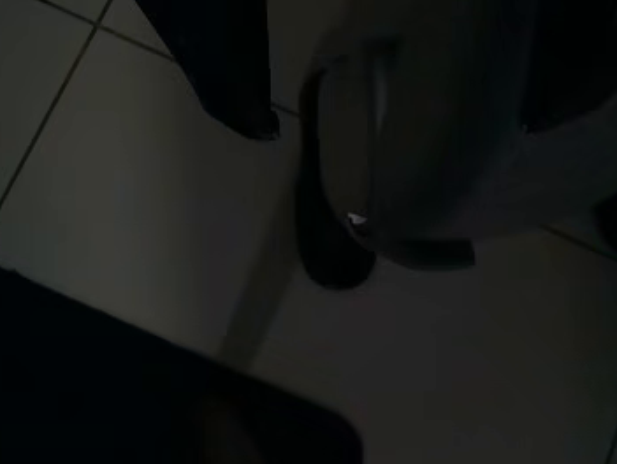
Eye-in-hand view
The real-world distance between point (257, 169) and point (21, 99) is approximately 234mm.
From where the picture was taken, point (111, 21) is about 678mm away.
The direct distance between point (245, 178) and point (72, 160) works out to 162mm.
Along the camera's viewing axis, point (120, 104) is 669mm out.
